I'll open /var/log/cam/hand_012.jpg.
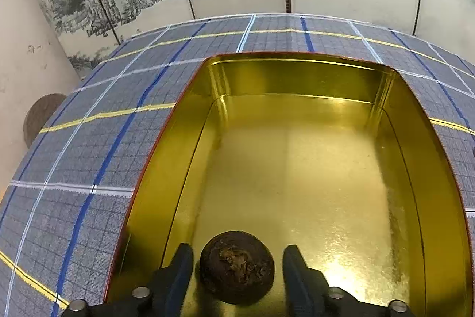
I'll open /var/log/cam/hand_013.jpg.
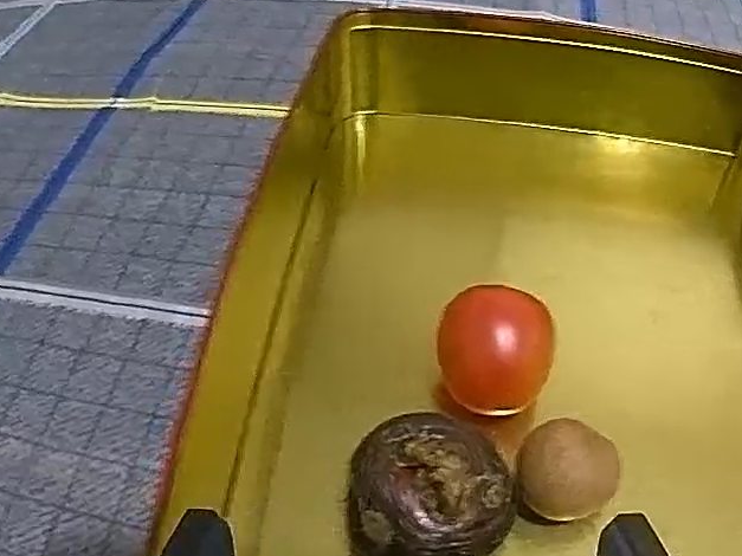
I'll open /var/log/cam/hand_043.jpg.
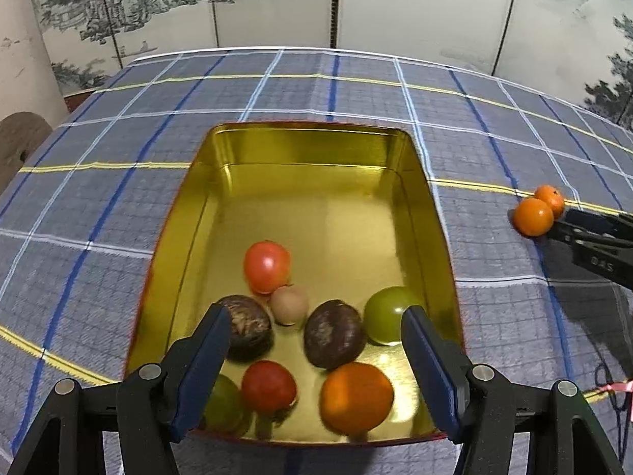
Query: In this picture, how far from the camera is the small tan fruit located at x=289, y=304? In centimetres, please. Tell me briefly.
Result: 18.2 centimeters, roughly.
